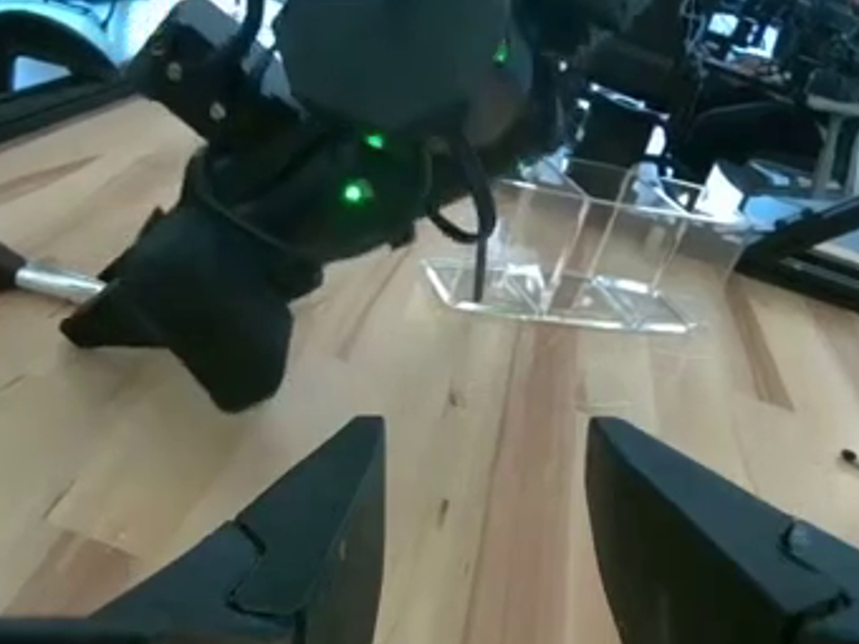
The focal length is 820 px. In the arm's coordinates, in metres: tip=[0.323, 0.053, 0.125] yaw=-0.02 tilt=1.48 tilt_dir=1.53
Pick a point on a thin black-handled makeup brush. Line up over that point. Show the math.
Thin black-handled makeup brush: at (857, 460)
Spot straight below the gripper: below the picture
Error right in the picture ≈ 0.266 m
Error up in the picture ≈ 0.274 m
Picture right, in the arm's axes = (cos(yaw), sin(yaw)) = (cos(-0.02), sin(-0.02)) = (1.000, -0.020)
Picture up, in the arm's axes = (-sin(yaw), cos(yaw)) = (0.020, 1.000)
Move = error right × picture right + error up × picture up = 0.266 × (1.000, -0.020) + 0.274 × (0.020, 1.000) = (0.271, 0.269) m
New position = tip + move = (0.323, 0.053) + (0.271, 0.269) = (0.594, 0.322) m
Distance to move = √(0.271² + 0.269²) = 0.382 m
Lined up before the move (within 0.02 m)? 0.382 ≥ 0.02, so no
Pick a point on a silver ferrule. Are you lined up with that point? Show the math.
Silver ferrule: at (49, 281)
Spot straight below the gripper: below the picture
Error right in the picture ≈ -0.153 m
Error up in the picture ≈ 0.244 m
Picture right, in the arm's axes = (cos(yaw), sin(yaw)) = (cos(-0.02), sin(-0.02)) = (1.000, -0.020)
Picture up, in the arm's axes = (-sin(yaw), cos(yaw)) = (0.020, 1.000)
Move = error right × picture right + error up × picture up = -0.153 × (1.000, -0.020) + 0.244 × (0.020, 1.000) = (-0.148, 0.247) m
New position = tip + move = (0.323, 0.053) + (-0.148, 0.247) = (0.175, 0.300) m
Distance to move = √((-0.148)² + 0.247²) = 0.288 m
Lined up (within 0.02 m)? 0.288 ≥ 0.02, so no
